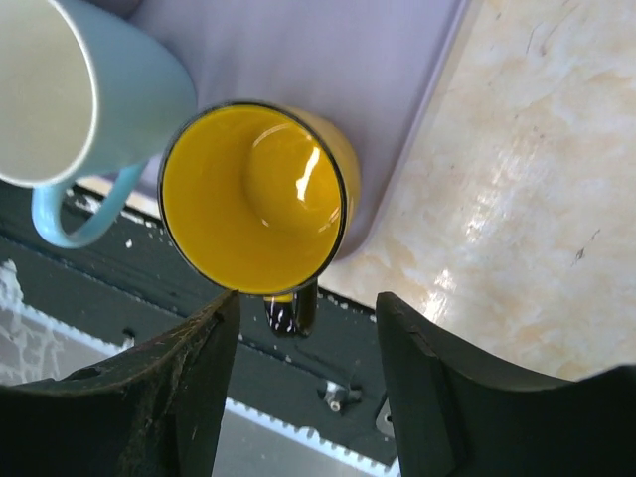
> I wonder if pixel 191,61 is further away from the camera than pixel 25,295.
no
> Is pixel 42,102 less than 410 mm from the camera?
yes
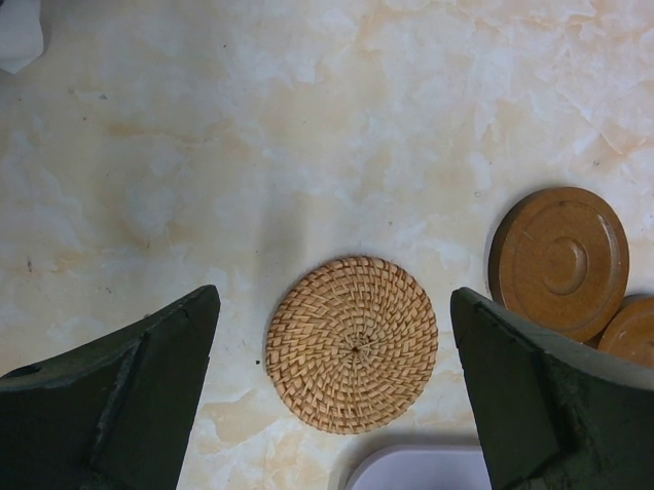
> I wonder if pixel 187,280 is further away from the camera than pixel 487,160.
no
> Is pixel 445,472 less than 100 mm from the camera?
no
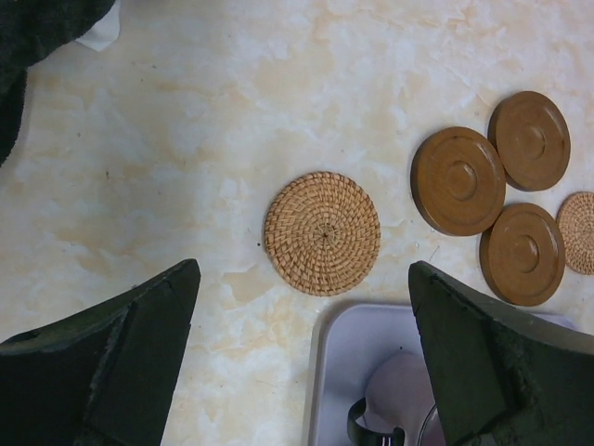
> I wonder if pixel 303,386 is further away from the camera than pixel 542,44.
no
> Is pixel 247,135 less than 600 mm from the camera?
yes
